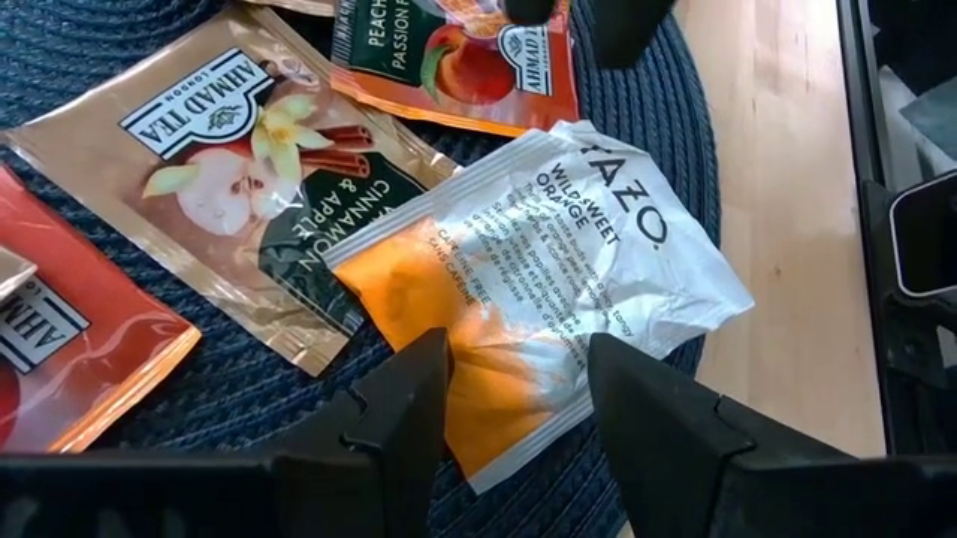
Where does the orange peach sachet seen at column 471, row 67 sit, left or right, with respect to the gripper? left
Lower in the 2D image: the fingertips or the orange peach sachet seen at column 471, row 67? the fingertips
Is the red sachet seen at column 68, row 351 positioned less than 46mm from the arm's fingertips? nope
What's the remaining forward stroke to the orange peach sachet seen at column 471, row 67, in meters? ~0.045m
